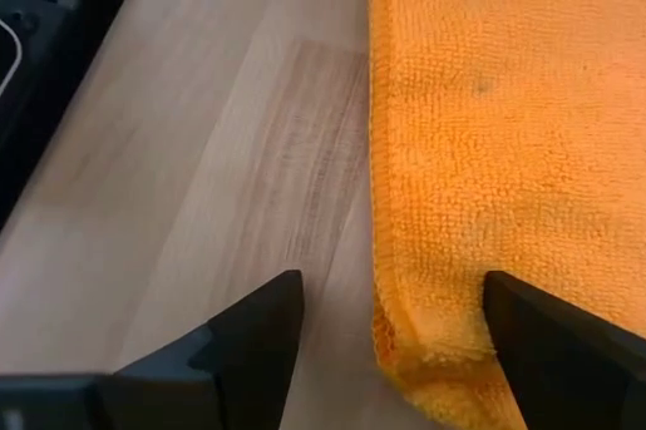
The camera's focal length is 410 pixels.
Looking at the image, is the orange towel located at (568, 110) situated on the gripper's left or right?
Right, as far as I can tell.
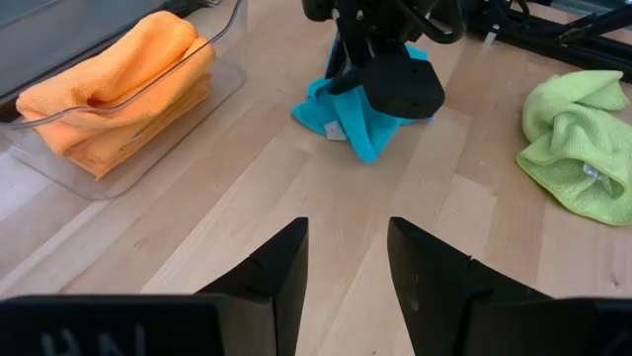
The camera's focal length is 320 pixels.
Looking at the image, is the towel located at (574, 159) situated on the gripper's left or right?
Right, as far as I can tell.
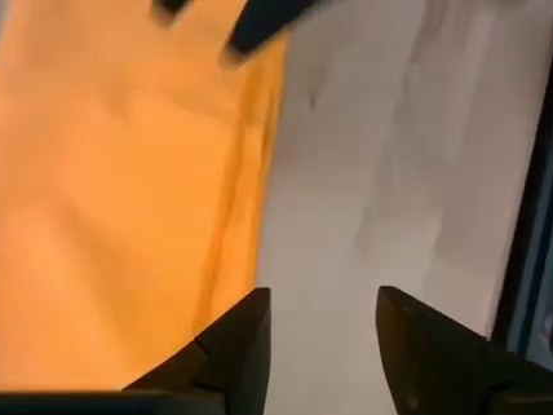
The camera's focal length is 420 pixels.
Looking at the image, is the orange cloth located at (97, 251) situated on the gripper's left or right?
Left, as far as I can tell.
